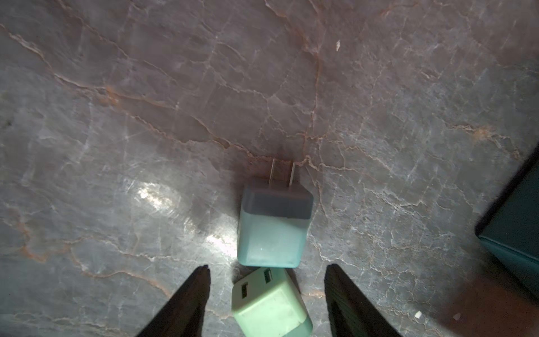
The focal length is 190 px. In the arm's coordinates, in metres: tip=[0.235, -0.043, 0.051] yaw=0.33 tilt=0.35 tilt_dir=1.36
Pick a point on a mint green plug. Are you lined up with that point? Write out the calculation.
Mint green plug: pixel (271, 304)
Going straight down, the gripper lands at: (262, 252)
Gap right in the picture ≈ 0.005 m
Gap up in the picture ≈ -0.035 m
Picture right, in the arm's axes = (cos(yaw), sin(yaw)) = (cos(0.33), sin(0.33)) = (0.946, 0.324)
Picture up, in the arm's axes = (-sin(yaw), cos(yaw)) = (-0.324, 0.946)
Move = gap right × picture right + gap up × picture up = 0.005 × (0.946, 0.324) + (-0.035) × (-0.324, 0.946) = (0.016, -0.031) m
Target = tip + move = (0.235, -0.043) + (0.016, -0.031) = (0.251, -0.074) m
Distance to move = √(0.016² + (-0.031)²) = 0.035 m
Lined up (within 0.02 m)? 0.035 ≥ 0.02, so no
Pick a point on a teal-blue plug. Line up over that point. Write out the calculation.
Teal-blue plug: pixel (273, 228)
Going straight down, the gripper lands at: (262, 252)
Gap right in the picture ≈ 0.006 m
Gap up in the picture ≈ 0.014 m
Picture right, in the arm's axes = (cos(yaw), sin(yaw)) = (cos(0.33), sin(0.33)) = (0.946, 0.324)
Picture up, in the arm's axes = (-sin(yaw), cos(yaw)) = (-0.324, 0.946)
Move = gap right × picture right + gap up × picture up = 0.006 × (0.946, 0.324) + 0.014 × (-0.324, 0.946) = (0.001, 0.015) m
Target = tip + move = (0.235, -0.043) + (0.001, 0.015) = (0.236, -0.028) m
Distance to move = √(0.001² + 0.015²) = 0.015 m
Already lined up (within 0.02 m)? 0.015 < 0.02, so yes
